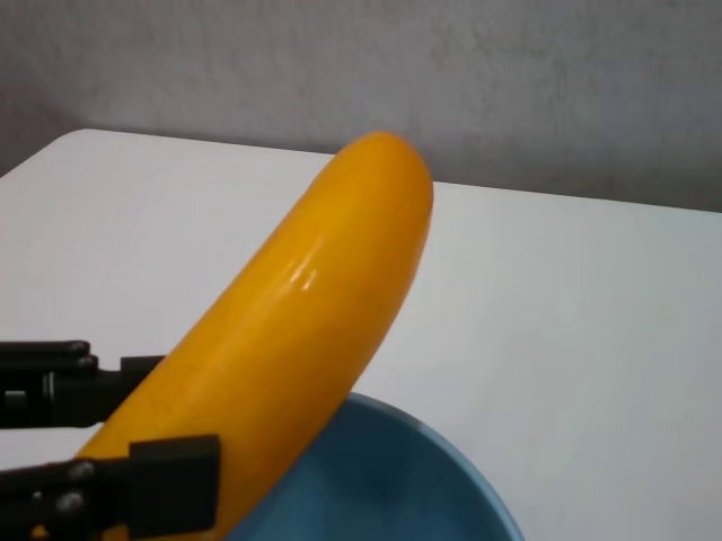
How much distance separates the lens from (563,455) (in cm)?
34.6

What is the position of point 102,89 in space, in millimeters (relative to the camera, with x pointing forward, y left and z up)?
(735, 284, 195)

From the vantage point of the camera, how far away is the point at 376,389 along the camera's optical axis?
40.4cm

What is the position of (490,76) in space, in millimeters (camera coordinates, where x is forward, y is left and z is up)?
(522, -92, 149)

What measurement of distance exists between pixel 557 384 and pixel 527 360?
0.082ft

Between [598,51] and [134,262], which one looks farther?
[134,262]

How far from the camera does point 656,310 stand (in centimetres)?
41.5

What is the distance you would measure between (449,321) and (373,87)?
24.0cm

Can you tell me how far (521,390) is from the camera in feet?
1.260

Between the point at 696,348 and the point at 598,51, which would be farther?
the point at 598,51

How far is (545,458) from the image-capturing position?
0.347 metres

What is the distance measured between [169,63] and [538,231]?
0.396m

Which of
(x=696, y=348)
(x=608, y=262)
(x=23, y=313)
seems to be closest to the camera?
(x=696, y=348)

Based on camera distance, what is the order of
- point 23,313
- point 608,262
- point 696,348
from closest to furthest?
point 696,348
point 608,262
point 23,313

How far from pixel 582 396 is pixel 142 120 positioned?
1.852ft

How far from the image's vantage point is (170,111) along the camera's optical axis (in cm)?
71.2

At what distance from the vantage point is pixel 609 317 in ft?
1.369

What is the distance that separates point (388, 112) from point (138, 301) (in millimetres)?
260

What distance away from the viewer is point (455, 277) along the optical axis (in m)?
0.472

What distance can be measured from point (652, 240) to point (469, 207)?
13.6 cm

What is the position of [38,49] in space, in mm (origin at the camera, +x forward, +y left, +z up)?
(733, 350, 237)

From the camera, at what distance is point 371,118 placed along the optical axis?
605 millimetres

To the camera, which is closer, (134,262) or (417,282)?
(417,282)
